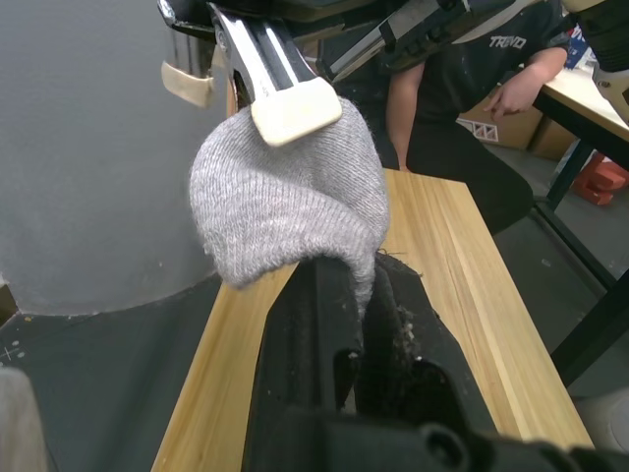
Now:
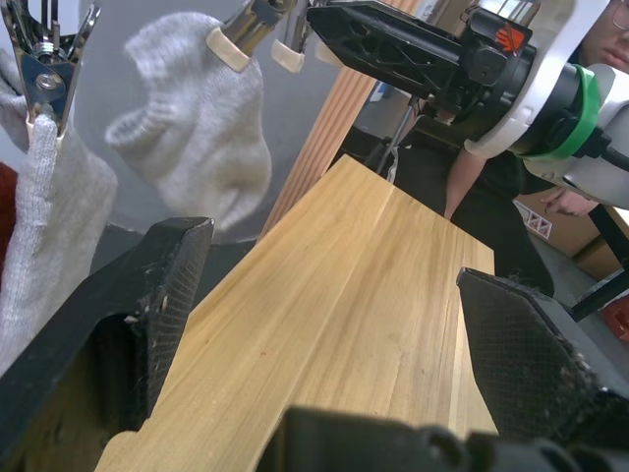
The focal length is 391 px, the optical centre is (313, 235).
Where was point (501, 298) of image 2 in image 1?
on the gripper
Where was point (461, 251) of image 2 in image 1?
[435, 198]
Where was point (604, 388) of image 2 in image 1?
on the gripper
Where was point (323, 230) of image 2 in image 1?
hidden
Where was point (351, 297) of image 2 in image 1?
hidden
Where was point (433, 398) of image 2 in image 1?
[480, 380]
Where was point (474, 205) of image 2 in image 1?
[422, 141]
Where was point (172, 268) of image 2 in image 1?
on the gripper
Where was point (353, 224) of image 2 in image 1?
hidden
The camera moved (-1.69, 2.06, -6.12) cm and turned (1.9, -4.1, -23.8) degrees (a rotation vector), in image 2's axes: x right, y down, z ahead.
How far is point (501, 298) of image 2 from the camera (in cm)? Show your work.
Same point in image 1: it moves with the camera, so can't triangulate
Estimated depth ≈ 8.8 cm
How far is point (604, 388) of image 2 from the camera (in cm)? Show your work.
Same point in image 1: it moves with the camera, so can't triangulate
Estimated depth ≈ 6.0 cm
